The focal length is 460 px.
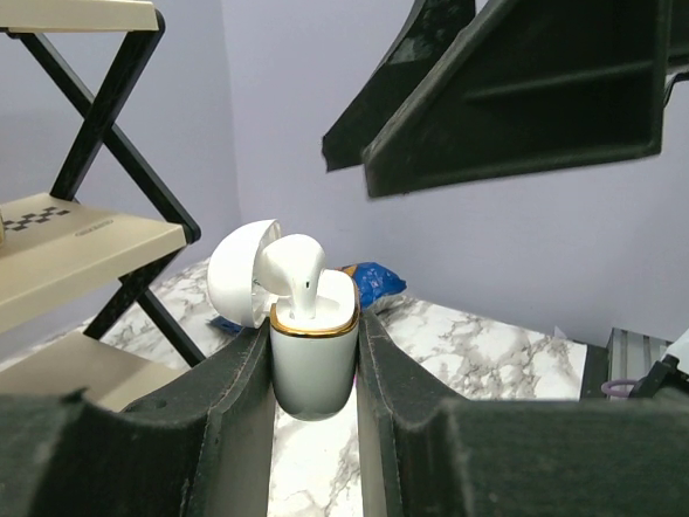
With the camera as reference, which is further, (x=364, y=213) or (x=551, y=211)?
(x=364, y=213)

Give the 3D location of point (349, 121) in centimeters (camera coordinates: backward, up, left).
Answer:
(-19.8, 5.9, -0.2)

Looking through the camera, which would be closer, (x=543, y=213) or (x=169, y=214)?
(x=169, y=214)

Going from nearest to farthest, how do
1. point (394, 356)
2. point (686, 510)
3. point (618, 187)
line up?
point (686, 510), point (394, 356), point (618, 187)

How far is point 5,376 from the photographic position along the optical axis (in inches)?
22.08

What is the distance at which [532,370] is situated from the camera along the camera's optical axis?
63.2 centimetres

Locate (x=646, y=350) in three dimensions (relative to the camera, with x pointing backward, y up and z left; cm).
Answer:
(-67.0, -13.5, -44.3)

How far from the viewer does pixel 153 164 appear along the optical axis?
79.0 cm

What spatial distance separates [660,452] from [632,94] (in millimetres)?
120

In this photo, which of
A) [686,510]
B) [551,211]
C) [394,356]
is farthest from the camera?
[551,211]

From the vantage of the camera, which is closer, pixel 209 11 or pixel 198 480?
pixel 198 480

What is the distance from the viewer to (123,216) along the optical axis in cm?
49.9

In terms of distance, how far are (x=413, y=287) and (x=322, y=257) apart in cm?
75.9

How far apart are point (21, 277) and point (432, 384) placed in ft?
1.30

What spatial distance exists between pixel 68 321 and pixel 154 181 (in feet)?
1.14

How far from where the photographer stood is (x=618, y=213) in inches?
25.54

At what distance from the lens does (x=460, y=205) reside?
75.7cm

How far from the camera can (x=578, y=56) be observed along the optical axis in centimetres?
12.4

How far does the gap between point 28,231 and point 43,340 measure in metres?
0.27

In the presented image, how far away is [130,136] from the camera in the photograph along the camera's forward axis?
0.74 meters

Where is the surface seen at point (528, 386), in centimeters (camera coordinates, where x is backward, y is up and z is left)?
(-60.2, -16.9, -24.2)

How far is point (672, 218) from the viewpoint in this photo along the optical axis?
619 millimetres

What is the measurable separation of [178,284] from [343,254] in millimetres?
318
